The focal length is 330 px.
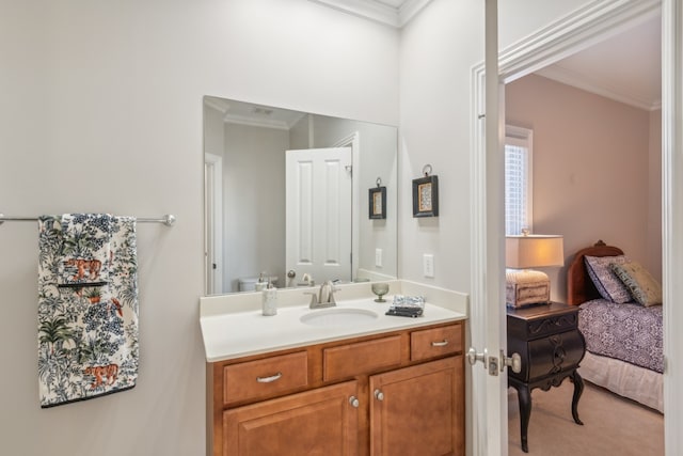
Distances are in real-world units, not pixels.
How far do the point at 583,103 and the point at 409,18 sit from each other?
2189 millimetres

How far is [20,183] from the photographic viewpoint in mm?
1362

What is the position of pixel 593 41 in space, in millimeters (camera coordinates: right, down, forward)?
(986, -730, 1288)

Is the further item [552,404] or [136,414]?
[552,404]

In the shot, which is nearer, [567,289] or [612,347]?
[612,347]

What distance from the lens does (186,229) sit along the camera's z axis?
164cm

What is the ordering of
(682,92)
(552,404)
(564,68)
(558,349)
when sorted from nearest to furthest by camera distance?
(682,92)
(558,349)
(552,404)
(564,68)

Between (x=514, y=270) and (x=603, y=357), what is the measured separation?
3.82 ft

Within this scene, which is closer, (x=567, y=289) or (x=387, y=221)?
(x=387, y=221)

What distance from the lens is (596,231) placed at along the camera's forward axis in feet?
10.8

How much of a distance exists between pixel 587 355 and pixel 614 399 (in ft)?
1.20

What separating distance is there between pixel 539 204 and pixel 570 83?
3.93 feet

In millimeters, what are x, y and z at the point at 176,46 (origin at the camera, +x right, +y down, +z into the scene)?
(-814, -895, 1627)

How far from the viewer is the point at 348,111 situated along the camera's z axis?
2062mm

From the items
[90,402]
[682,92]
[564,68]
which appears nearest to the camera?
[682,92]

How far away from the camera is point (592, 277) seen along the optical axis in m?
2.99

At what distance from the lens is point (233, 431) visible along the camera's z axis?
1227 mm

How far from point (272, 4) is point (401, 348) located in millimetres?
1947

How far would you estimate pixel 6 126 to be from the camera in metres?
1.34

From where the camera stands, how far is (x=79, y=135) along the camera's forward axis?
57.1 inches

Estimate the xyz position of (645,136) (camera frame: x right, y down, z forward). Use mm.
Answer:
(3500, -1058, 3801)

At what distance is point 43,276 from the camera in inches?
50.3

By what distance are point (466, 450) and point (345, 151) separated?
1800 mm
